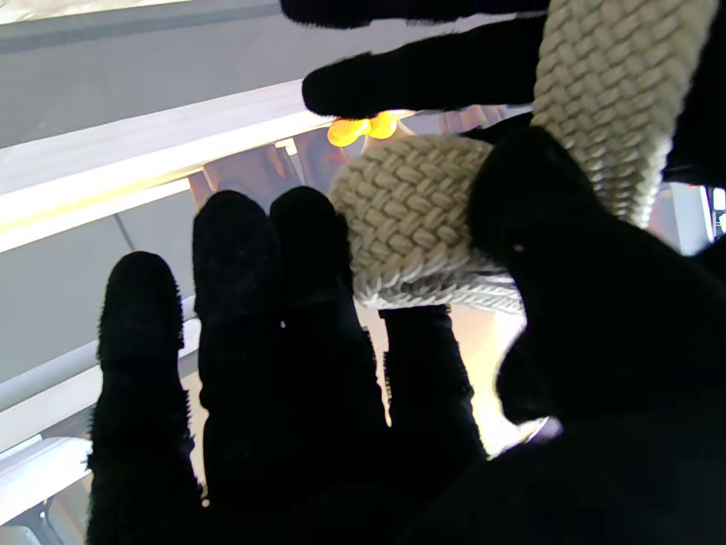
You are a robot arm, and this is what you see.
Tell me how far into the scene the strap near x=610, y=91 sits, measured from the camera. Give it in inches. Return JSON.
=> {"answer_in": 3.5}
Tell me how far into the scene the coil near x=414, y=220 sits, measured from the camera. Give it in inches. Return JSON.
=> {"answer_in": 3.6}
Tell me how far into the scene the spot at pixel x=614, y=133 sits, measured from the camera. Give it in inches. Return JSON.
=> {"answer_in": 3.6}
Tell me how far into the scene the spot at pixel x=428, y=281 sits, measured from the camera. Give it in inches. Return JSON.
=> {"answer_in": 3.9}
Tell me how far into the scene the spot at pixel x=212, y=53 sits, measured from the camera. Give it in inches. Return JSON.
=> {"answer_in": 14.6}
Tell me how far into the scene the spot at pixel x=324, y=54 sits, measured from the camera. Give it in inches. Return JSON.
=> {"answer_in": 17.2}
